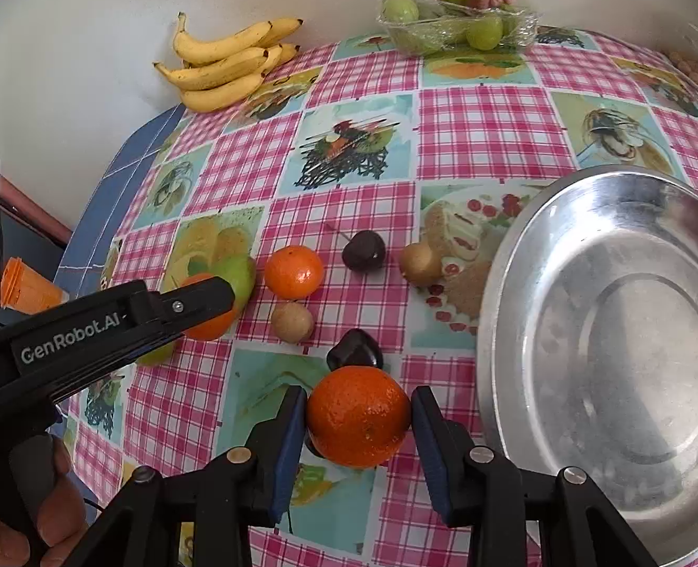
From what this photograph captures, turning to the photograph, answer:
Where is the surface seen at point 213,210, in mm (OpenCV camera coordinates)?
(-133, -74, 295)

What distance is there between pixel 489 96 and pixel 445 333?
223mm

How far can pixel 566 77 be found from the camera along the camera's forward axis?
22.0 centimetres

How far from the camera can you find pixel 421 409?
0.098 metres

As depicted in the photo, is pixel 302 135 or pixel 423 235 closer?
pixel 423 235

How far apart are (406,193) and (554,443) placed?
0.608 ft

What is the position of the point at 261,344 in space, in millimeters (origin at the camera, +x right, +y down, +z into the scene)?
(-60, 41, 212)

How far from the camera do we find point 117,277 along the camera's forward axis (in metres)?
0.331

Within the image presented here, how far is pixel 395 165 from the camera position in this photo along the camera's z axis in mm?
237

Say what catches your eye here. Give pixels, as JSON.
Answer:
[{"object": "steel bowl", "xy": [663, 351]}]

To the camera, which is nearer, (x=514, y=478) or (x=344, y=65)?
(x=514, y=478)

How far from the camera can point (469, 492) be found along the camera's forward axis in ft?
0.206

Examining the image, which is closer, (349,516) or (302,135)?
(349,516)

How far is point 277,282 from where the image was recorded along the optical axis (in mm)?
196

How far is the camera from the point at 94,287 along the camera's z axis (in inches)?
13.82

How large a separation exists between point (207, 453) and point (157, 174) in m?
0.393

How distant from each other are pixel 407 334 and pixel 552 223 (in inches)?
4.17

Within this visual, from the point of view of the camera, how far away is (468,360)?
162mm
